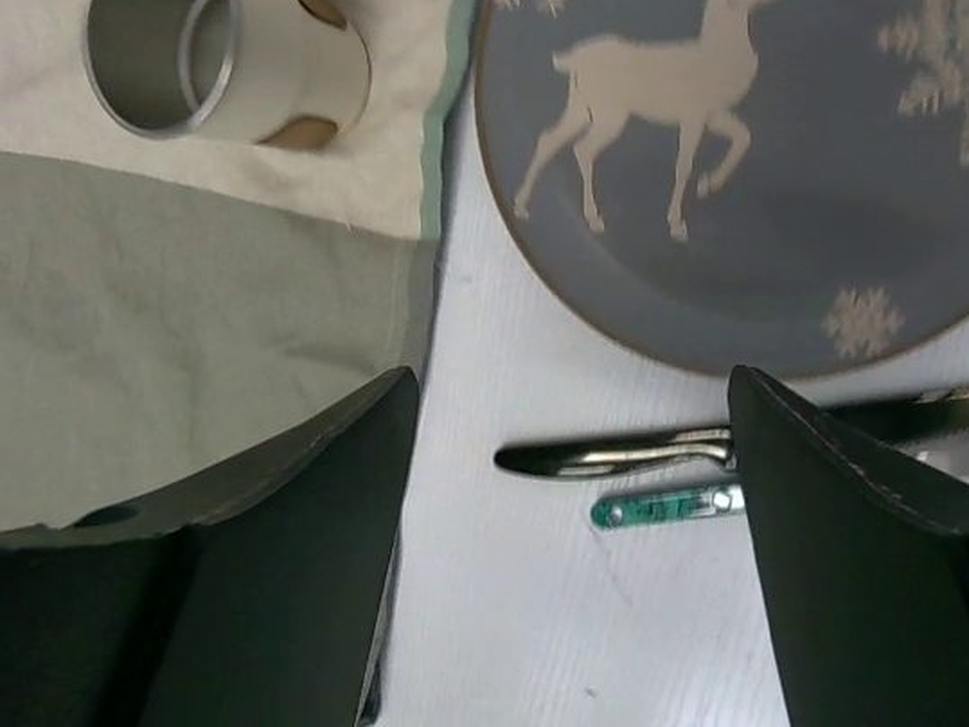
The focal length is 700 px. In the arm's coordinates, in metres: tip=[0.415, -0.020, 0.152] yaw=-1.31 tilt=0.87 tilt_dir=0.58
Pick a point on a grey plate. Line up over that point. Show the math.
Grey plate: at (800, 101)
Spot straight below the gripper: (685, 330)
Offset right in the picture ≈ 0.040 m
Offset up in the picture ≈ 0.083 m
Picture right, in the arm's axes = (cos(yaw), sin(yaw)) = (cos(-1.31), sin(-1.31)) = (0.258, -0.966)
Picture up, in the arm's axes = (-sin(yaw), cos(yaw)) = (0.966, 0.258)
Move = offset right × picture right + offset up × picture up = 0.040 × (0.258, -0.966) + 0.083 × (0.966, 0.258) = (0.090, -0.017) m
Target = tip + move = (0.415, -0.020) + (0.090, -0.017) = (0.505, -0.037) m
Length of the move = √(0.090² + (-0.017)²) = 0.092 m
Lined up already (within 0.02 m)? 0.092 ≥ 0.02, so no
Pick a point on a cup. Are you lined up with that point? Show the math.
Cup: at (205, 47)
Spot straight below the gripper: (685, 330)
Offset right in the picture ≈ -0.207 m
Offset up in the picture ≈ 0.119 m
Picture right, in the arm's axes = (cos(yaw), sin(yaw)) = (cos(-1.31), sin(-1.31)) = (0.258, -0.966)
Picture up, in the arm's axes = (-sin(yaw), cos(yaw)) = (0.966, 0.258)
Move = offset right × picture right + offset up × picture up = -0.207 × (0.258, -0.966) + 0.119 × (0.966, 0.258) = (0.062, 0.231) m
Target = tip + move = (0.415, -0.020) + (0.062, 0.231) = (0.477, 0.211) m
Length of the move = √(0.062² + 0.231²) = 0.239 m
Lined up (within 0.02 m)? 0.239 ≥ 0.02, so no
